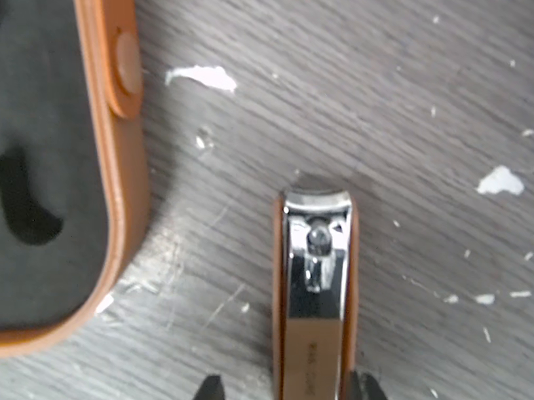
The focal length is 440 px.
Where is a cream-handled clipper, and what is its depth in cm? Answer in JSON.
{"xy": [317, 220], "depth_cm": 9.5}
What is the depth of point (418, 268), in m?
0.109
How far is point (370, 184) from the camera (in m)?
0.106
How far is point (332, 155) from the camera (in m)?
0.104
